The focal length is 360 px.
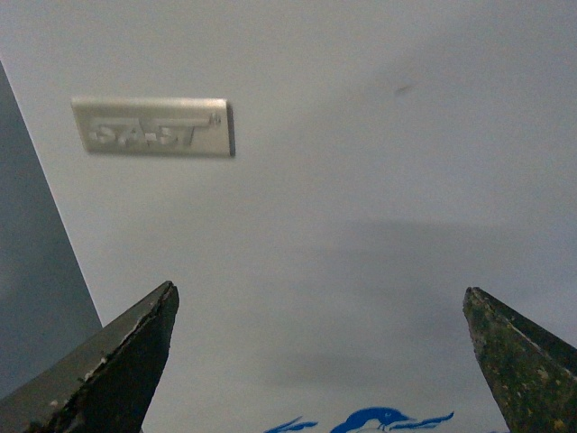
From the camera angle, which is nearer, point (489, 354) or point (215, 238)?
point (489, 354)

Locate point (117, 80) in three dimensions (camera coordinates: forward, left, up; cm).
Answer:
(16.5, 7.9, 6.5)

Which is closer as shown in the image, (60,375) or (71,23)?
(60,375)

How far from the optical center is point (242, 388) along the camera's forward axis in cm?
25.6

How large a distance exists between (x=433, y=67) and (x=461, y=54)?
0.039 ft

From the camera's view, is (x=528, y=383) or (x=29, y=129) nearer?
(x=528, y=383)

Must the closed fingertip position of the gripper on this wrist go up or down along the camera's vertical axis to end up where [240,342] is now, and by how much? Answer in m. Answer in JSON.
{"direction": "down", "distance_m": 0.059}

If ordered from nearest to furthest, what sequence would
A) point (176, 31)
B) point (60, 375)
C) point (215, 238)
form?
point (60, 375), point (176, 31), point (215, 238)

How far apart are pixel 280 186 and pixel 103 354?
12.9cm

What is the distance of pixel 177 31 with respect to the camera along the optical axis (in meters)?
0.15

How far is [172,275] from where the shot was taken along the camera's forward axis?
0.713 feet

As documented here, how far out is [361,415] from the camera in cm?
26.6

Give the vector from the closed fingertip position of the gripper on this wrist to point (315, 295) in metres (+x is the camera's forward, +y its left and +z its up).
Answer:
(0.115, -0.008, -0.023)

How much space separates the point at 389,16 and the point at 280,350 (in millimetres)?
199

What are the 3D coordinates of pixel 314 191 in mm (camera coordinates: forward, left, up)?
(187, -14, 15)

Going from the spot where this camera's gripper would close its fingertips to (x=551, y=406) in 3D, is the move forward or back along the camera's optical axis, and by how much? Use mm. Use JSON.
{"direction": "back", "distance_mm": 30}

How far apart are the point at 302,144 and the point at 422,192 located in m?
0.07

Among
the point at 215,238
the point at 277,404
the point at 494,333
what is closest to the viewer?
the point at 494,333

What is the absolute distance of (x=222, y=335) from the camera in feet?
0.78

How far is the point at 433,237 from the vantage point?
0.19 metres

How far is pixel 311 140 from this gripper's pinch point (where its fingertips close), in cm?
9.4

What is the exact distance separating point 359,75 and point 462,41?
0.04 m

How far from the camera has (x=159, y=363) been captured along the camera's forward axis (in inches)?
3.49

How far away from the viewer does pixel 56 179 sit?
193mm

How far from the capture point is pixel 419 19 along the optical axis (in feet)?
0.48

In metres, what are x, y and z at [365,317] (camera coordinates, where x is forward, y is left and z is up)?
(0.220, -0.048, -0.058)

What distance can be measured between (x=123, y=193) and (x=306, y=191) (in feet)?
0.32
